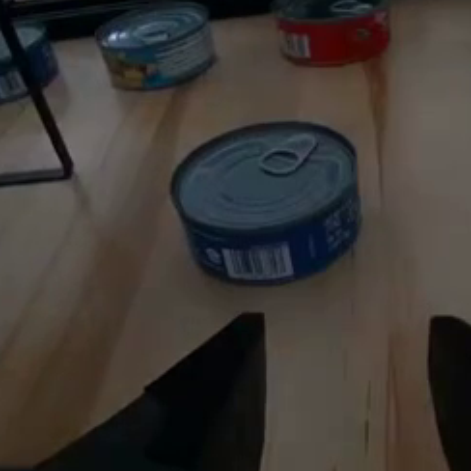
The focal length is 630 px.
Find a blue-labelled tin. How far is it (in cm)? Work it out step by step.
Position in the image: (263, 184)
Opposite edges: (185, 225), (355, 182)
Size in pixels = √((355 − 185)² + (225 − 182)²) = 175 px
Physical size ≈ 7.4 cm
Distance = focal length × physical size / size in pixels = 630 × 7.4 / 175 = 26.6 cm
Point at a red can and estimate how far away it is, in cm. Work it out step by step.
Position in the image: (331, 12)
Opposite edges: (278, 22), (388, 22)
Size in pixels = 388 − 278 = 110 px
Physical size ≈ 7.5 cm
Distance = focal length × physical size / size in pixels = 630 × 7.5 / 110 = 43.0 cm
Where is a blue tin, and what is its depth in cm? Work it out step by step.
Position in the image: (155, 41)
Opposite edges: (102, 56), (211, 38)
Size in pixels = √((211 − 102)² + (56 − 38)²) = 110 px
Physical size ≈ 7.7 cm
Distance = focal length × physical size / size in pixels = 630 × 7.7 / 110 = 44.1 cm
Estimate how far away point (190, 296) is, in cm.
27.0
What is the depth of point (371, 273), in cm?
26.5
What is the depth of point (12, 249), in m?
0.317
